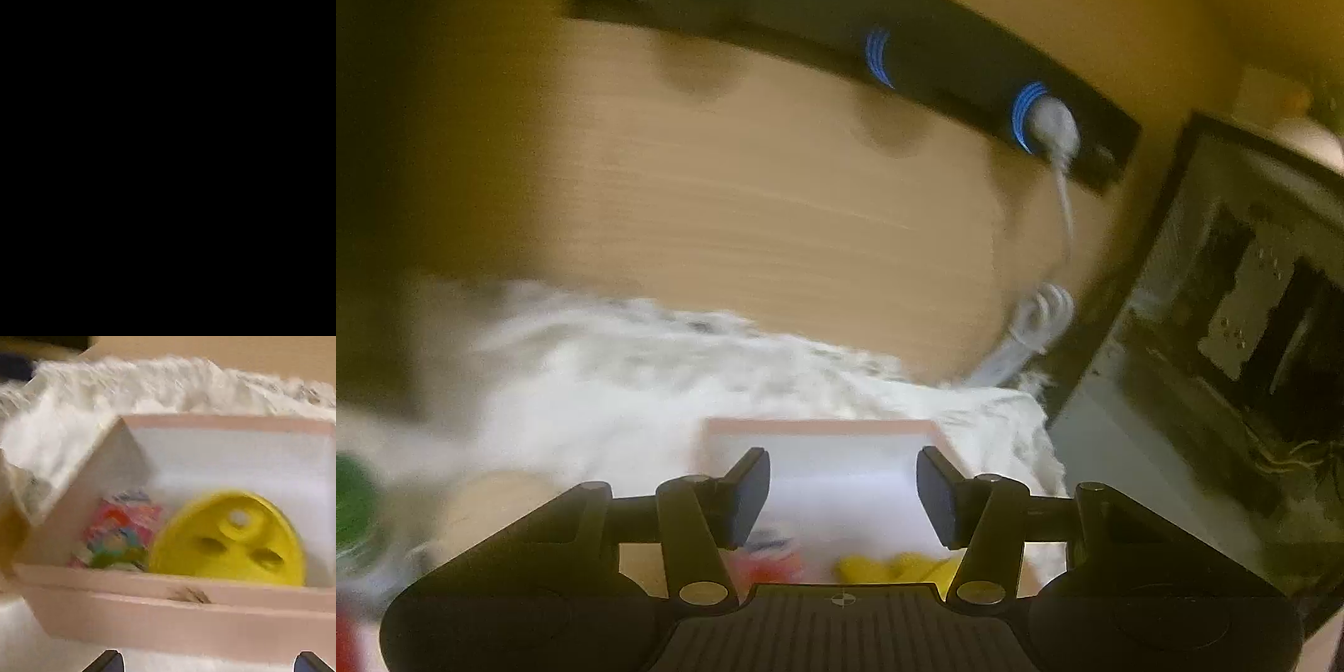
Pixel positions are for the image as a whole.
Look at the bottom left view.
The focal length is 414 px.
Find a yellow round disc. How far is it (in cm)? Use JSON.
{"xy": [230, 547], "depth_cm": 26.4}
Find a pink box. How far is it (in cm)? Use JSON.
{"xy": [202, 625], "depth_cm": 22.7}
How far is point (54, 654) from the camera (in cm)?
25.6
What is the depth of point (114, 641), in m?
0.256
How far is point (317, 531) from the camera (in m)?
0.329
